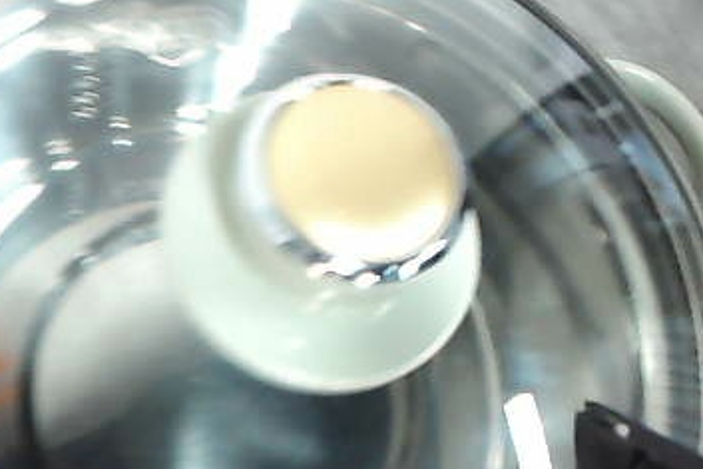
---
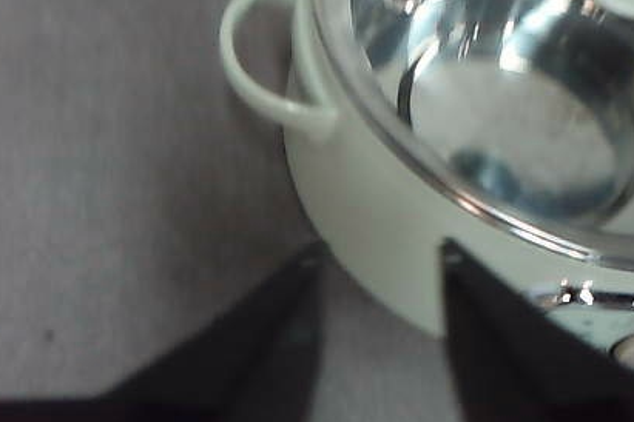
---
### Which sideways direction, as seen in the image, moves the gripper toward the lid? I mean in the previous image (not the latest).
Left.

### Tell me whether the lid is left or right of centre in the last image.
Right.

